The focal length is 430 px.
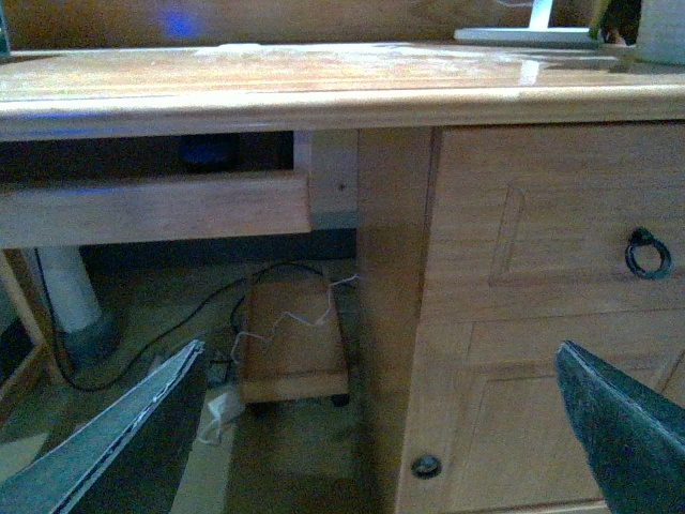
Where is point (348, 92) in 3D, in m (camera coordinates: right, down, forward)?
(0.004, -0.119, 0.300)

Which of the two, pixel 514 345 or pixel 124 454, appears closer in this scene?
pixel 124 454

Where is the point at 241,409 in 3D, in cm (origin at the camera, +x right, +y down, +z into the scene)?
(-24.6, 35.7, 102.9)

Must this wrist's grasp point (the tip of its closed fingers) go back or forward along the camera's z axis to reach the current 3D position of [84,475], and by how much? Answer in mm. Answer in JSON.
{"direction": "back", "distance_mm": 39}

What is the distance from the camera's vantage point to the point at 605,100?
30.5 centimetres

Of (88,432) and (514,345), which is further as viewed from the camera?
(514,345)

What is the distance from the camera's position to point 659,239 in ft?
1.268

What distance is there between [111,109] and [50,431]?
3.262 feet

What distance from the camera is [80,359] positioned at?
1.169 meters

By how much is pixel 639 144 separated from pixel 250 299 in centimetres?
110.0

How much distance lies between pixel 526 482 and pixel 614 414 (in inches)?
24.36

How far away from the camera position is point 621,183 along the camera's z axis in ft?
1.159

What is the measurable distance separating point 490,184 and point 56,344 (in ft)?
3.964

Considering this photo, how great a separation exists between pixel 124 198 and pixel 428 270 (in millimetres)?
259

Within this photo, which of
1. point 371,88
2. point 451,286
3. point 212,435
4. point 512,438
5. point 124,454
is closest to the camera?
point 124,454

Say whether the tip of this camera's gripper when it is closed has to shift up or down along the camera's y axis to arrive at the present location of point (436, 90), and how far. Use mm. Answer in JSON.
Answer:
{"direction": "up", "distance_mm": 145}

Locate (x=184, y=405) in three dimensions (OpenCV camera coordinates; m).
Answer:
(-0.033, 0.030, 0.088)

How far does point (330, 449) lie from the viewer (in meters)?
0.923

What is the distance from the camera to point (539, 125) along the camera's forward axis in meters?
0.320

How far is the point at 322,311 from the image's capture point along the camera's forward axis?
1226 millimetres

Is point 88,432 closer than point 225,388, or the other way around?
point 88,432

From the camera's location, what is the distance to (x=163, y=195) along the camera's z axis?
0.318 m

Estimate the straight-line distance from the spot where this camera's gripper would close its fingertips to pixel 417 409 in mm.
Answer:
436

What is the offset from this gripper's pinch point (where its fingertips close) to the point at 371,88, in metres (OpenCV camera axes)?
(0.013, -0.149, 0.209)

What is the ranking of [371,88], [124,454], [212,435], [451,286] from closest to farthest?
[124,454] < [371,88] < [451,286] < [212,435]

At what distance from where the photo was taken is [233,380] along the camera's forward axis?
42.48 inches

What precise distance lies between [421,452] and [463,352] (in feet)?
0.576
